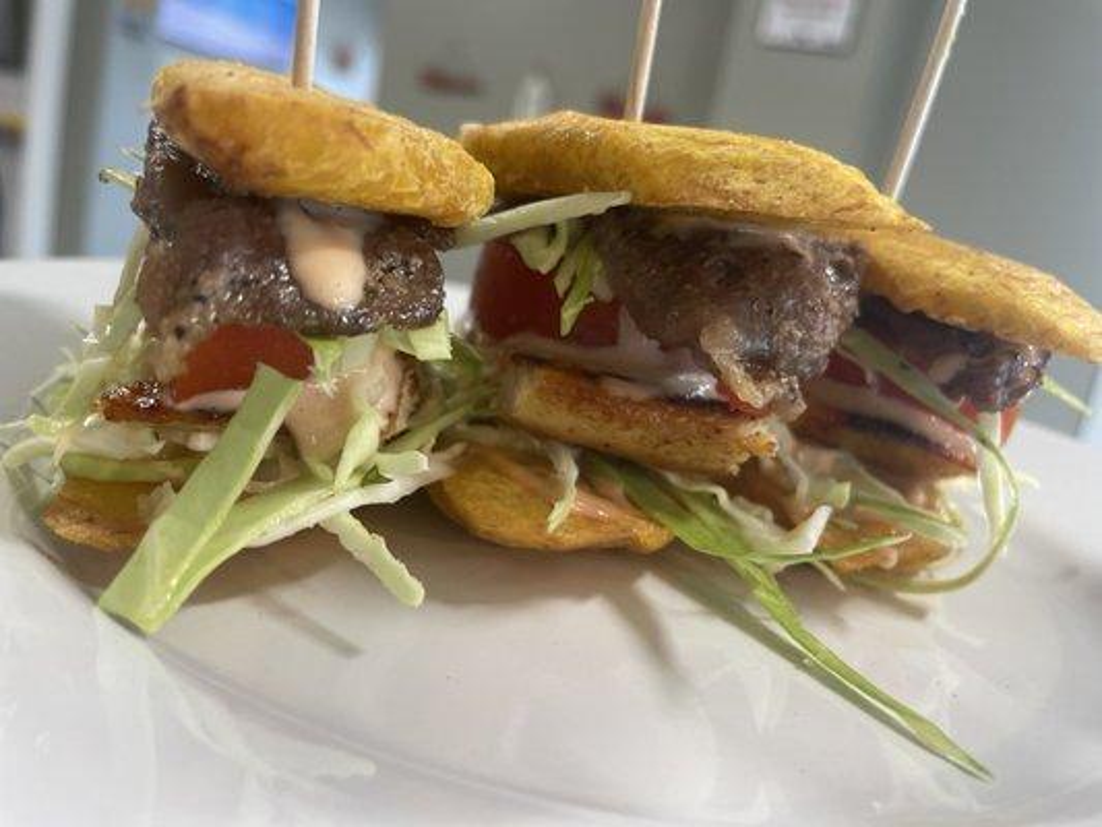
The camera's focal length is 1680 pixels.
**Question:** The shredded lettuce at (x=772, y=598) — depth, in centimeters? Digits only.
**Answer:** 26.2

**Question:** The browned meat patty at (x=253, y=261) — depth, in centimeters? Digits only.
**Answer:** 23.1

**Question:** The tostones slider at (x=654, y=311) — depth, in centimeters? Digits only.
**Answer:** 26.7

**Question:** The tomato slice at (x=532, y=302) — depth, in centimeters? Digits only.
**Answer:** 28.6

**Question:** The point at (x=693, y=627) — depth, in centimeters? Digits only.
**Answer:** 26.0

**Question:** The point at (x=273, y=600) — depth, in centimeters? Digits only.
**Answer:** 23.8

